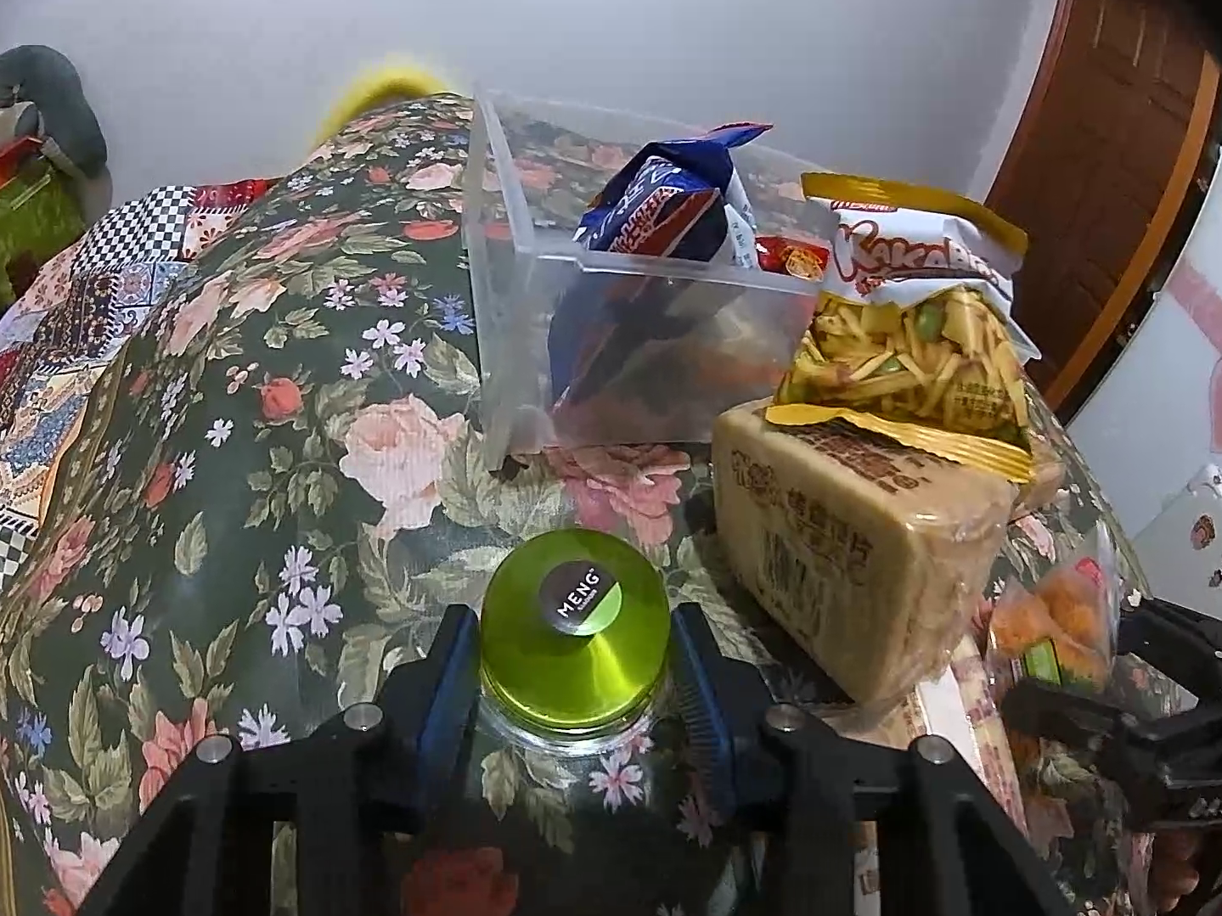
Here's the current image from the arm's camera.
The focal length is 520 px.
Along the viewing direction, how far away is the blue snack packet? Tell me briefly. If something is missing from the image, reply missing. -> The blue snack packet lies at roughly 11 cm from the camera.
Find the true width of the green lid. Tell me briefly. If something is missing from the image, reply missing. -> The real width of the green lid is roughly 4 cm.
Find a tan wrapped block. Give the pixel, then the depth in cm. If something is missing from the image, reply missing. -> (x=857, y=557), 9 cm
